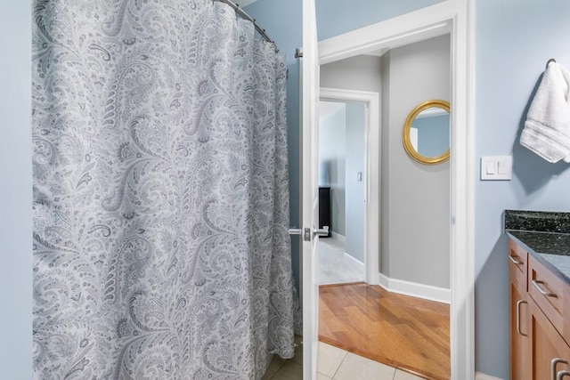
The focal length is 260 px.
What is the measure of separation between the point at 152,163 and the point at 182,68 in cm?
39

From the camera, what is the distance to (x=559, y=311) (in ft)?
2.49

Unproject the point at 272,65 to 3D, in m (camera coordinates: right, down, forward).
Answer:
(-0.07, -0.75, 1.59)

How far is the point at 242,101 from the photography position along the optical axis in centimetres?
124

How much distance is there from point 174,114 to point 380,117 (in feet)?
8.13

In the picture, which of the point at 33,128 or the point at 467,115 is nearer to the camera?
the point at 33,128

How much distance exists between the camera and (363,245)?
3.11 metres

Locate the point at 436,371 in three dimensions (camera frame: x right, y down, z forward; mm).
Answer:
(899, 1076, 1566)

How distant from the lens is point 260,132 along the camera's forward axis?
1506 mm

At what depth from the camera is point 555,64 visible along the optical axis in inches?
45.8

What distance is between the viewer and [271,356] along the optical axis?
5.48 ft

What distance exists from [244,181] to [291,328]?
3.24 feet

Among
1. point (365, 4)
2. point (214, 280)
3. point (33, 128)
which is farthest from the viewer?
point (365, 4)

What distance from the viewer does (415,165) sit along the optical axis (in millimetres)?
2637

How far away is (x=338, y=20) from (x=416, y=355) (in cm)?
224

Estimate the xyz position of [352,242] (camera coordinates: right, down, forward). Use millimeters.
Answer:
(889, 695, 3498)

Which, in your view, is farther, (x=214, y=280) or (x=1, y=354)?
(x=214, y=280)

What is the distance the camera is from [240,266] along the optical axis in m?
1.17

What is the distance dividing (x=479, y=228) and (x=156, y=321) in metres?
1.51

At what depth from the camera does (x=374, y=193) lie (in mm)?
2918

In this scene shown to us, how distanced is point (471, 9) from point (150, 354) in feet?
6.75

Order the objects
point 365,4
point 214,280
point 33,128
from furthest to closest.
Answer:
point 365,4 > point 214,280 > point 33,128

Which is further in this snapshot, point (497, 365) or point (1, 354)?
point (497, 365)
